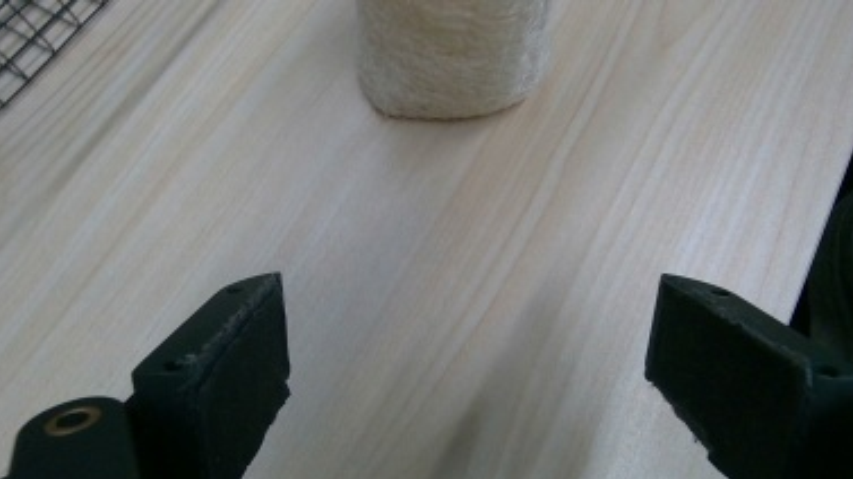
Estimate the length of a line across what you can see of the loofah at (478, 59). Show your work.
Actual size ≈ 5.7 cm
Endpoints: (360, 59), (546, 59)
Size in pixels = 546 − 360 = 186 px
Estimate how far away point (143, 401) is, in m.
0.07
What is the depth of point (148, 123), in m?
0.17
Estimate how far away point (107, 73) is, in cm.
17.4
